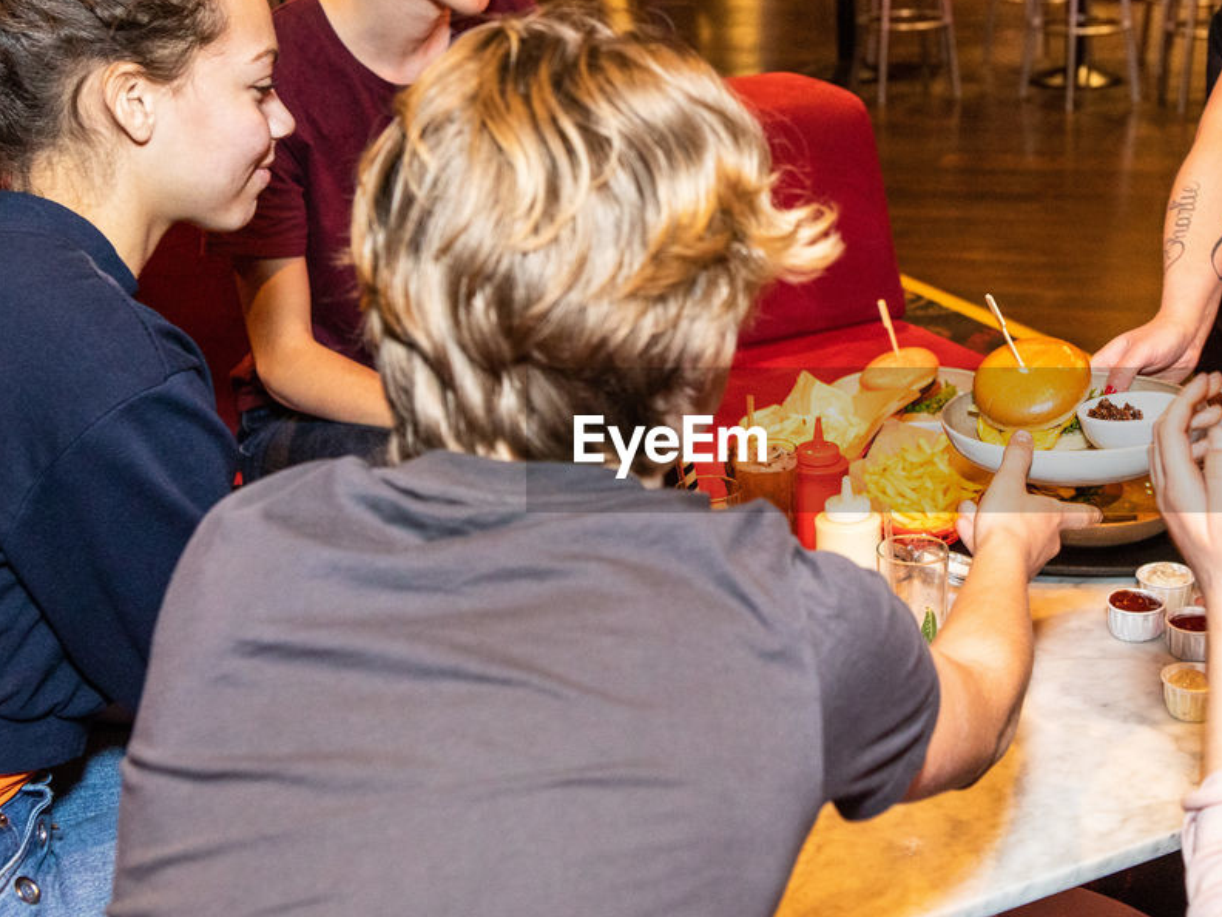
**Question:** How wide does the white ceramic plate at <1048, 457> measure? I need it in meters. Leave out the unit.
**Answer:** 0.15

